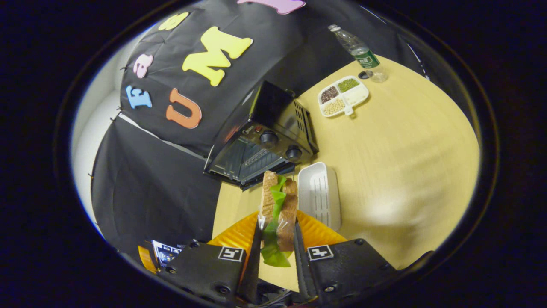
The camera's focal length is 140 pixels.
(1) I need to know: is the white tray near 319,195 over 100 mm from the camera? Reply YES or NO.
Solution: YES
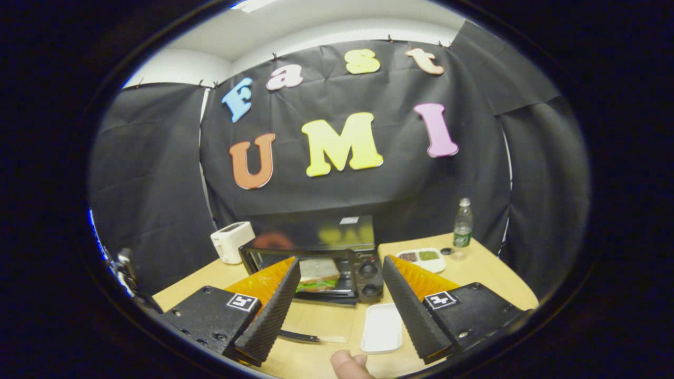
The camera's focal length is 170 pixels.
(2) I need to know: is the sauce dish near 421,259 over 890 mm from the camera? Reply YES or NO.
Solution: NO
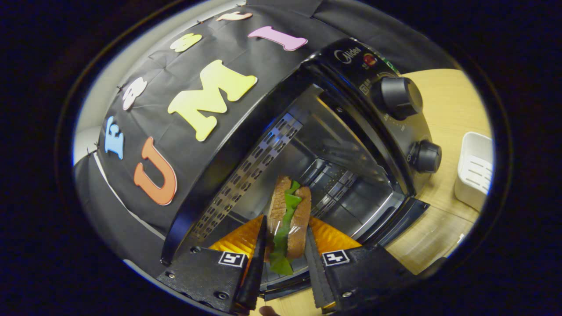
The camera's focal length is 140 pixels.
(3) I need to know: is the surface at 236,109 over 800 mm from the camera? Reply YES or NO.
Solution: NO
